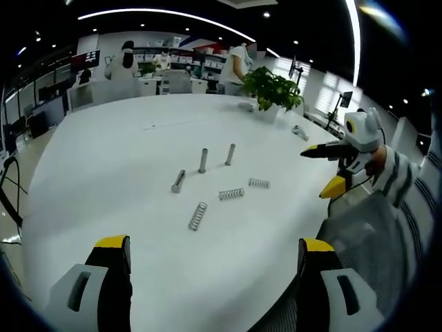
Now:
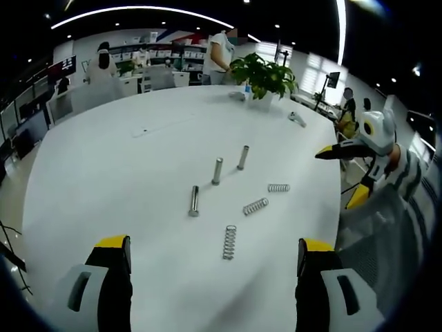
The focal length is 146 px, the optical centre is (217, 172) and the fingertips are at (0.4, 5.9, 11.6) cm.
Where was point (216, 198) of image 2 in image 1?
[199, 183]
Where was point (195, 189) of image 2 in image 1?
[181, 173]
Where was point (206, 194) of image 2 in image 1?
[190, 179]
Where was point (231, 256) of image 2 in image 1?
[195, 227]
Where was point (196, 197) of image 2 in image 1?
[181, 179]
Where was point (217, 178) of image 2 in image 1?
[203, 167]
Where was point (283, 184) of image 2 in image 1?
[265, 180]
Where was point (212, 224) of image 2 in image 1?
[188, 200]
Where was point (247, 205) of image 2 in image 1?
[223, 191]
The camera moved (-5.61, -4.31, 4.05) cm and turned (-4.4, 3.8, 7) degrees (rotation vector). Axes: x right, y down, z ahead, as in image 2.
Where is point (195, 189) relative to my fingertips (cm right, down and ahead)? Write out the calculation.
In image 1: (181, 173)
Lens distortion: small
With the camera's turn undone = (181, 173) rotated by (4.4, -3.8, -7) degrees = (170, 167)
Parallax in x = 170 − 195 = -25 px
Pixels from centre = 170 − 217 = -47 px
Depth = (focal length × move right − pixels from centre × move ahead) / parallax = (146 × (-5.61) − (-47) × 4.05) / (-25) = (-819.06 − (-190.35)) / (-25) = -628.71 / (-25) = 25.1 cm
Right of the camera = (x − centre x) × depth / focal length = (195 − 217) × 25.1 / 146 = -3.8 cm
Down from the camera = (y − centre y) × depth / focal length = (189 − 172) × 25.1 / 146 = 2.9 cm
From the fingertips = (right, down, depth) − fingertips = (-3.8, 2.9, 25.1) − (0.4, 5.9, 11.6) = (-4.2, -3.0, 13.5) cm
Between the fingers? no
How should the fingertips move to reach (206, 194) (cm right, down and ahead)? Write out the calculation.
In image 1: (190, 179)
Lens distortion: small
With the camera's turn undone = (190, 179) rotated by (4.4, -3.8, -7) degrees = (180, 172)
Parallax in x = 180 − 206 = -26 px
Pixels from centre = 180 − 217 = -37 px
Depth = (focal length × move right − pixels from centre × move ahead) / parallax = (146 × (-5.61) − (-37) × 4.05) / (-26) = (-819.06 − (-149.85)) / (-26) = -669.21 / (-26) = 25.7 cm
Right of the camera ≈ -2.1 cm
Down from the camera ≈ 4.0 cm
From the fingertips = (right, down, depth) − fingertips = (-2.1, 4.0, 25.7) − (0.4, 5.9, 11.6) = (-2.5, -1.9, 14.1) cm
Between the fingers? no
